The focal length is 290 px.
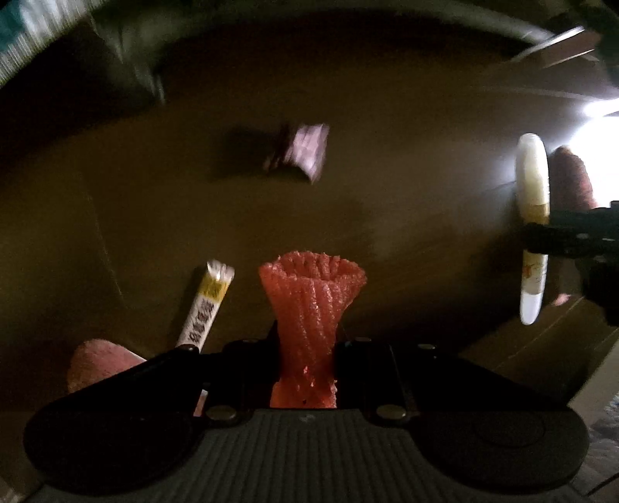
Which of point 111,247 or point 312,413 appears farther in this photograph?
point 111,247

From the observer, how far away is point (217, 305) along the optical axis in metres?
0.268

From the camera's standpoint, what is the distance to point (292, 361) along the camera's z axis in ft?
0.323

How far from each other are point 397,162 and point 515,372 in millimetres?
426

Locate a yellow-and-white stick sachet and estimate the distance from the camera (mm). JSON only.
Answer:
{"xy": [205, 310], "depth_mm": 265}

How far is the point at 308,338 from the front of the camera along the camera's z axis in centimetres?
10.1

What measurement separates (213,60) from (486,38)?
0.397 metres

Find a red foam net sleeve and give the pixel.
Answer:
(310, 298)

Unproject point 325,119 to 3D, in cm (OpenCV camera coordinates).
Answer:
(2.1, -13.4, 26.5)

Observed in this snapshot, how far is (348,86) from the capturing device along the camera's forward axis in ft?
0.865

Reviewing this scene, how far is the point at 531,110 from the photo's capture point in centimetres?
31.2

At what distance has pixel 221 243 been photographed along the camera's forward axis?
266 mm

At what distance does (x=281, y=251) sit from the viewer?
276mm

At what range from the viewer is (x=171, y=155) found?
0.246 meters

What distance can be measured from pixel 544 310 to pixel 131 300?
62.0 centimetres

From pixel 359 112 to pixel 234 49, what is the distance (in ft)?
0.485

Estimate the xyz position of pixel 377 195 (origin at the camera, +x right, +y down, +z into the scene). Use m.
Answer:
(0.075, -0.061, 0.285)

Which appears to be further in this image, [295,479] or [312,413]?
[312,413]

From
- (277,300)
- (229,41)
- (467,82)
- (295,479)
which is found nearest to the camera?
(295,479)
